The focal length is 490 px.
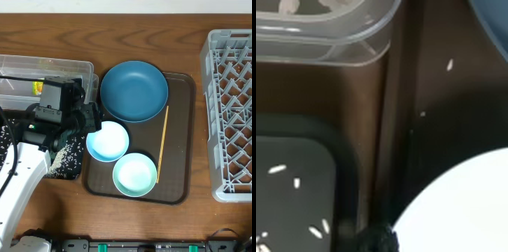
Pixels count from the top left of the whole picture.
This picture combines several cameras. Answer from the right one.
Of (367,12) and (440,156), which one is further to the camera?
(440,156)

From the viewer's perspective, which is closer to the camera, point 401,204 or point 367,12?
point 367,12

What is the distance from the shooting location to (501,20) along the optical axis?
23.0 centimetres

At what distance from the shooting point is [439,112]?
23.7 centimetres

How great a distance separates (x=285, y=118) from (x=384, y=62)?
4.9 centimetres

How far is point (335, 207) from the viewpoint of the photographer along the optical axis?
234 millimetres

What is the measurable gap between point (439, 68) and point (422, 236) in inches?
3.05

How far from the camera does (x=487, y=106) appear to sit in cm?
23.9

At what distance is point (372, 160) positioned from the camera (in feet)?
0.77

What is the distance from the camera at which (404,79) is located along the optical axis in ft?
0.78

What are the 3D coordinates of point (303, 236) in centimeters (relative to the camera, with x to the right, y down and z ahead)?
(-3.1, 4.7, 23.3)

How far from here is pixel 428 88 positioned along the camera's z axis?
237 millimetres

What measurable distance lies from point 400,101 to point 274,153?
0.187 feet

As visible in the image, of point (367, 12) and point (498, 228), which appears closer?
point (367, 12)

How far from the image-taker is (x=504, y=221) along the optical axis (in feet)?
0.77

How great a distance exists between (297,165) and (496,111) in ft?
0.31

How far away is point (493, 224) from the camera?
23.4 cm

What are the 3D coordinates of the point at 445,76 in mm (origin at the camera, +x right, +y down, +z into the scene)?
(30, -24, 238)

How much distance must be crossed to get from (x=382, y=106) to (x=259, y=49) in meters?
0.06

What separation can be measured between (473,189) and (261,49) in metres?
0.11

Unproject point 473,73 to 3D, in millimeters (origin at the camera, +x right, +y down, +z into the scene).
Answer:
(44, -26, 238)
